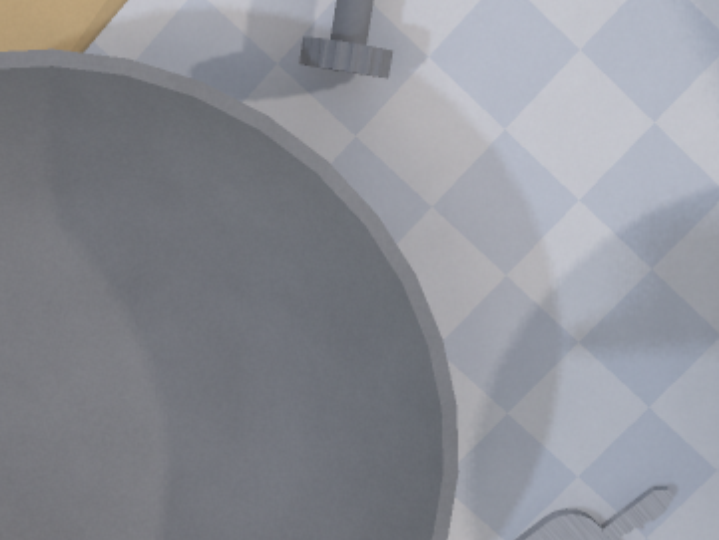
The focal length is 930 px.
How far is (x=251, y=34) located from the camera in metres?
0.20

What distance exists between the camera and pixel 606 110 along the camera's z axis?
21.1cm

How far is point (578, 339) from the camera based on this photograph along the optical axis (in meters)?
0.22

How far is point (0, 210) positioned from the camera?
20.1cm

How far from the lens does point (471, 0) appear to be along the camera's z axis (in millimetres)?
204

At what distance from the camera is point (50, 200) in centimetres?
20.1

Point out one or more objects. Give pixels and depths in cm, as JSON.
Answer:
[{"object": "bowl", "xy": [52, 419], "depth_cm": 21.5}, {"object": "bolt", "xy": [355, 0], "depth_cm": 19.0}]

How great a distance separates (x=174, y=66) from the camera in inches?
8.03

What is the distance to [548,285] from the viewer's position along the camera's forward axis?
218mm
